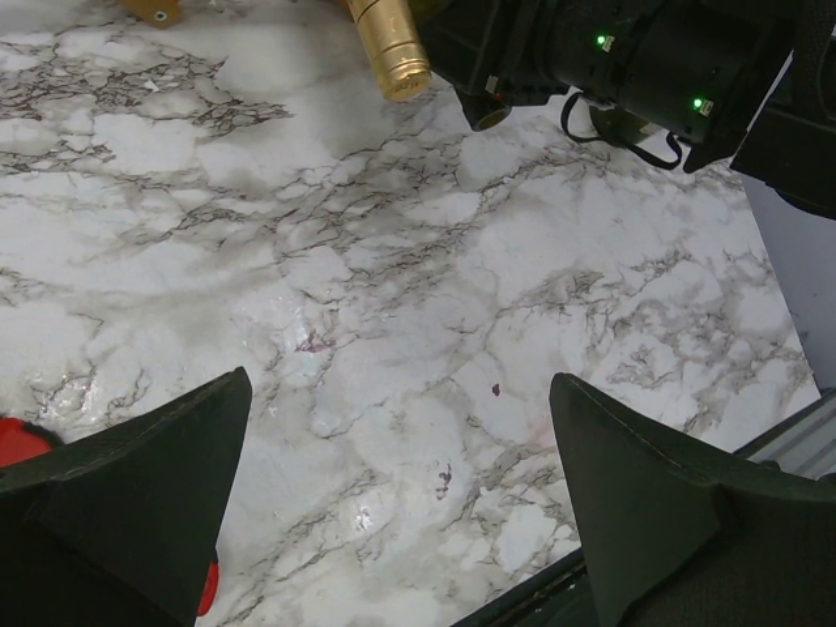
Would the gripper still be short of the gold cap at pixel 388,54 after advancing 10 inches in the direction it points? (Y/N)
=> N
